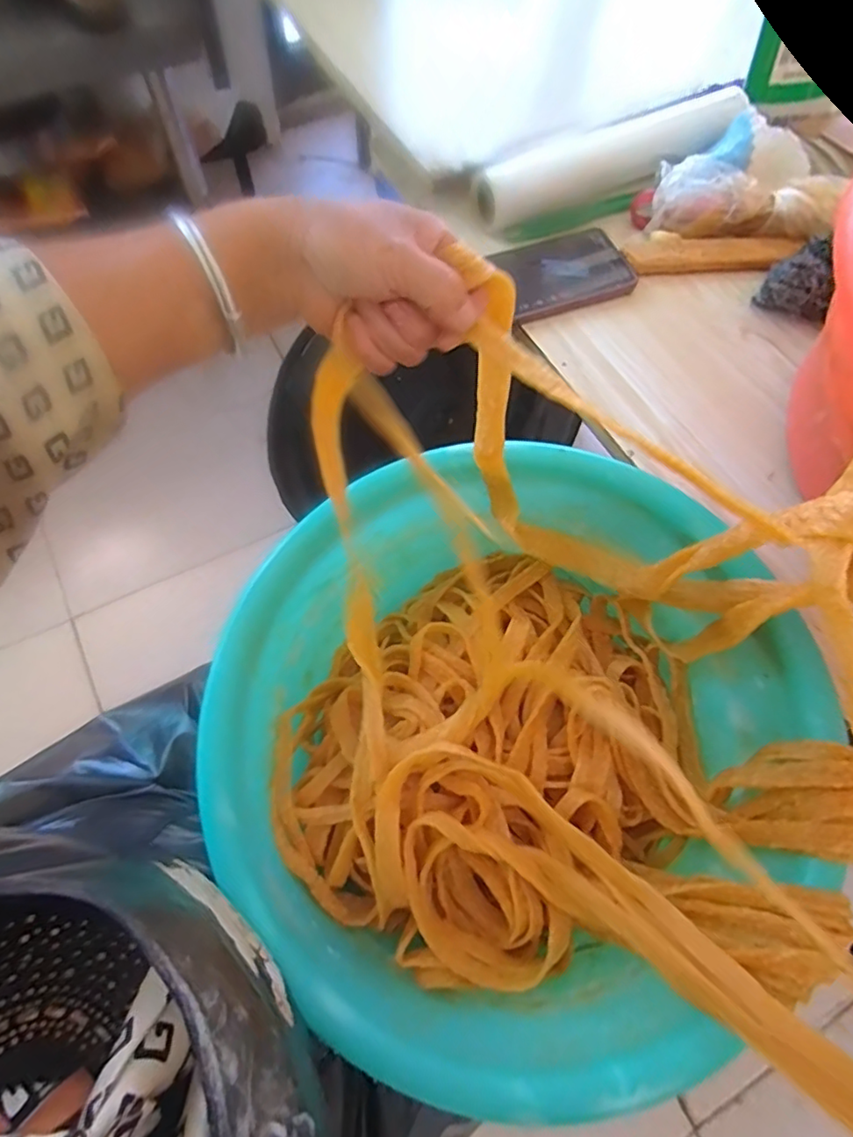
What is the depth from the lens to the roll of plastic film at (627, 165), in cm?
54.5
